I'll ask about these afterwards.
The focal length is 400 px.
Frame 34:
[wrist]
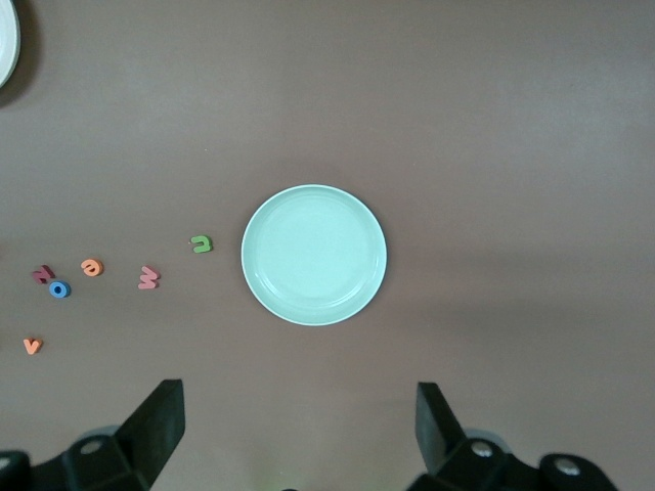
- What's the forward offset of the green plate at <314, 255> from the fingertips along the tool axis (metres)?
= 0.399
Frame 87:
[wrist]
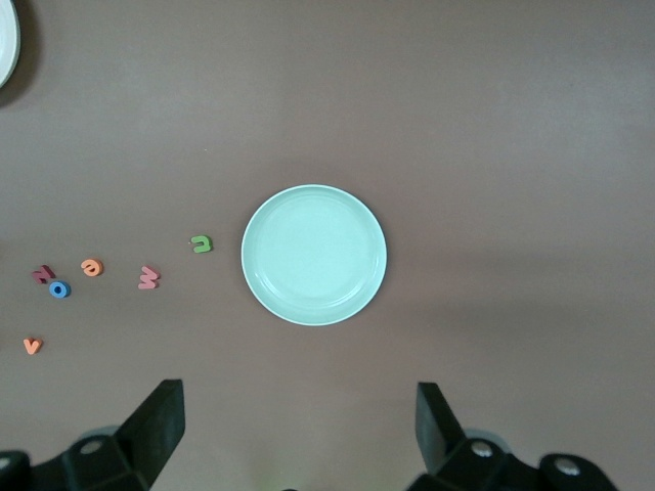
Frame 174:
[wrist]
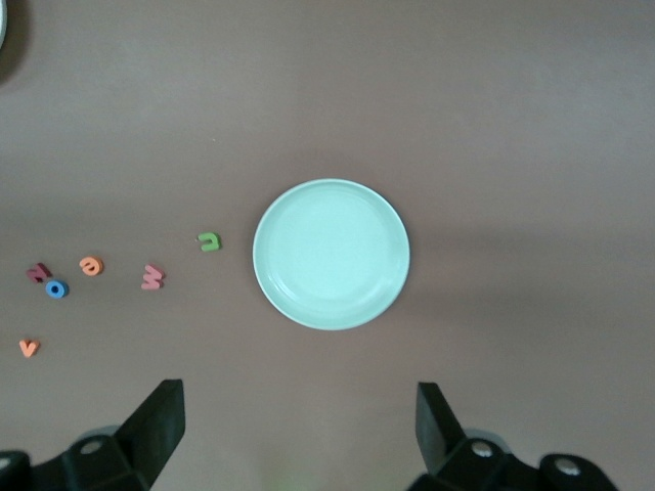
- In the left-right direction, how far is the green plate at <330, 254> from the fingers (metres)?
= right: 0.014
